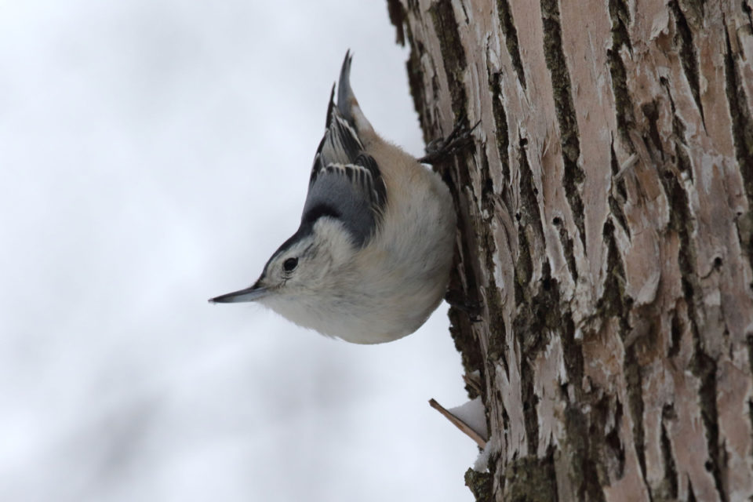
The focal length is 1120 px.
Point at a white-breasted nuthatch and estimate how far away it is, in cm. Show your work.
Position in the image: (362, 237)
Endpoints: (343, 338), (348, 51)
Size in pixels = √((348 − 343)² + (338 − 51)²) = 287 px
Actual size ≈ 10.5 cm
Depth = focal length × actual size / size in pixels = 1120 × 10.5 / 287 = 41.0 cm
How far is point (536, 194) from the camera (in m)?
0.337
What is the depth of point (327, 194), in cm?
42.9
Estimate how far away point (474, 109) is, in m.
0.379
